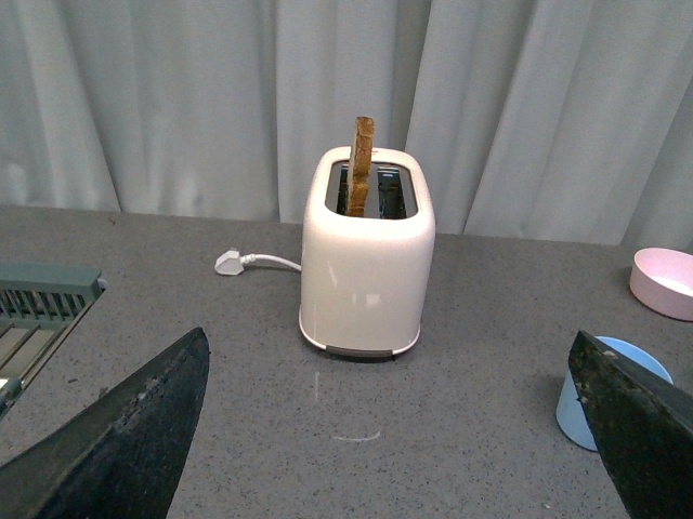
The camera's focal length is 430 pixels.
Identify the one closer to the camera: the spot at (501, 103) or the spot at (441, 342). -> the spot at (441, 342)
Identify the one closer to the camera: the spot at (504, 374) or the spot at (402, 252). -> the spot at (402, 252)
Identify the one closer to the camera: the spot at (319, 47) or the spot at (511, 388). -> the spot at (511, 388)
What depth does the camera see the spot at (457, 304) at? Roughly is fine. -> 23 inches
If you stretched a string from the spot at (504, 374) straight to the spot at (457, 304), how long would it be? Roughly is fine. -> 5 inches
